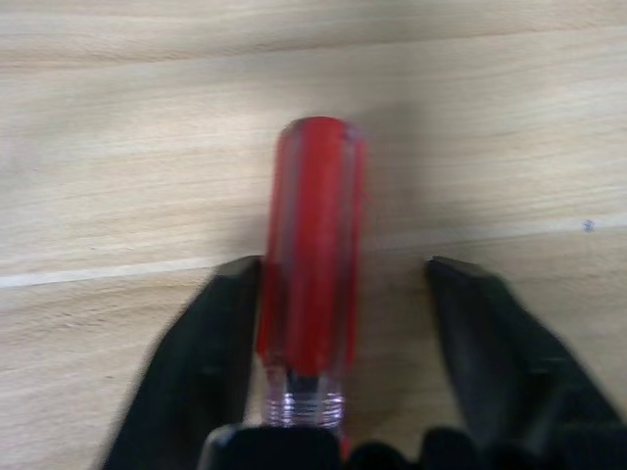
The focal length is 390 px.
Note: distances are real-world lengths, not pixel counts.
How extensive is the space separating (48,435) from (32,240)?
54 millimetres

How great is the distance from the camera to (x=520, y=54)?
0.405 ft

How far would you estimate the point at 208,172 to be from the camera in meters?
0.117

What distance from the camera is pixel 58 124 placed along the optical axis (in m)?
0.120

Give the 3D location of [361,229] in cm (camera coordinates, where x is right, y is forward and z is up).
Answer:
(1.4, 11.2, 0.2)

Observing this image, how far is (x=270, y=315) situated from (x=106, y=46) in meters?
0.105

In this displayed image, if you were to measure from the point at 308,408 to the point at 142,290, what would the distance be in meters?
0.057

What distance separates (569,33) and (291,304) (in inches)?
4.97

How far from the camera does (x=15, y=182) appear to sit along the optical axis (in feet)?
0.380

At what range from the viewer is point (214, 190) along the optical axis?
116mm

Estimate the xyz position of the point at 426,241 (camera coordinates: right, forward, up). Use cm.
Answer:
(3.2, 11.0, -0.1)

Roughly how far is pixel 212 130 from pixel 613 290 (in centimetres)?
12.6

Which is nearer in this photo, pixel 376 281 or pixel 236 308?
pixel 236 308

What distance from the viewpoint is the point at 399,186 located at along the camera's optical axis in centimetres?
11.4

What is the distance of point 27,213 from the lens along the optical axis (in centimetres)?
11.4

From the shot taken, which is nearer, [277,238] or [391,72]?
[277,238]

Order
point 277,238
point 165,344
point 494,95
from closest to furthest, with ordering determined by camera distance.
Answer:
1. point 165,344
2. point 277,238
3. point 494,95

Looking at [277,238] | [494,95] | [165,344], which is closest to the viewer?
[165,344]

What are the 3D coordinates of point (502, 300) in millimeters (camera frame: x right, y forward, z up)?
(38, 77, -13)

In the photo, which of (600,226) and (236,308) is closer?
(236,308)

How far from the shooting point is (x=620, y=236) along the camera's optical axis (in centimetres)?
11.1

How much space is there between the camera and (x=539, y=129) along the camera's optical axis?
0.388 ft

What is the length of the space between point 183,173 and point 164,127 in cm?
1.7
